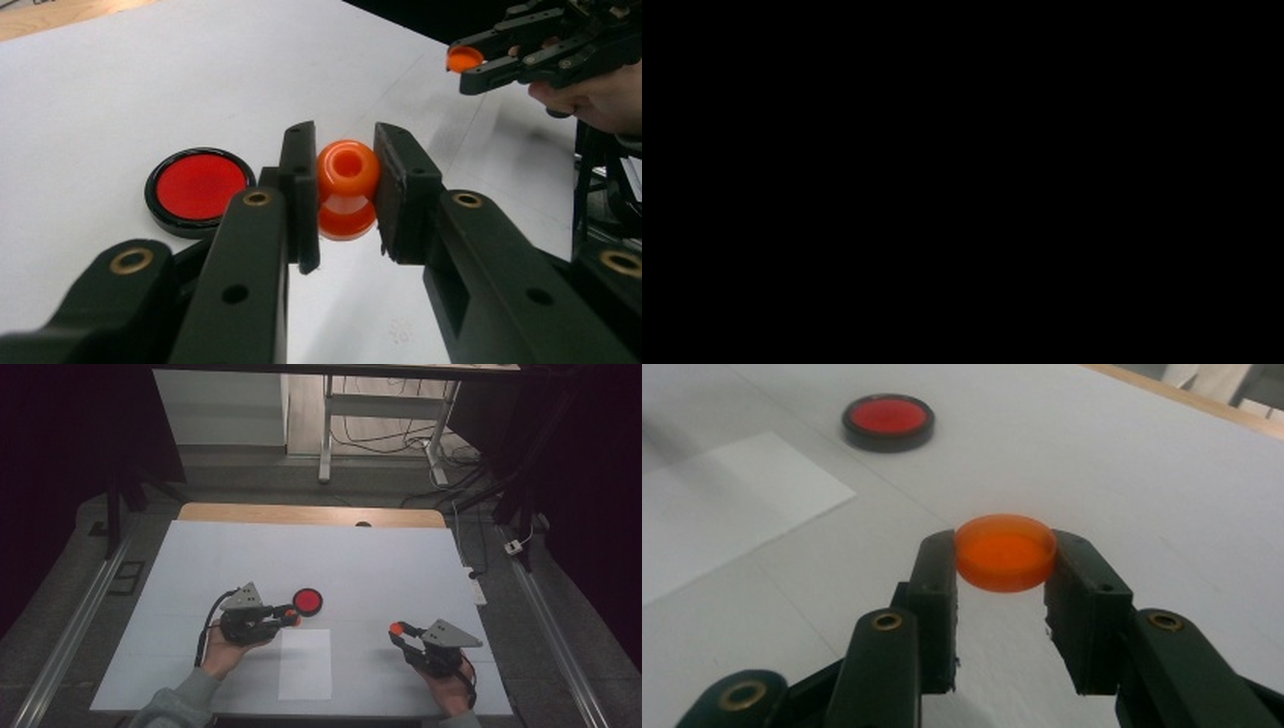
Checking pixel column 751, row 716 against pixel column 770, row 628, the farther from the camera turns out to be pixel column 770, row 628.
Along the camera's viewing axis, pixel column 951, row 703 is 147 mm out.
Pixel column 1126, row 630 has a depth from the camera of 69 mm.
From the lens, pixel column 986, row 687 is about 152 mm away.
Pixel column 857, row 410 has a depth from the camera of 281 mm.
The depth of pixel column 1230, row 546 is 220 mm.
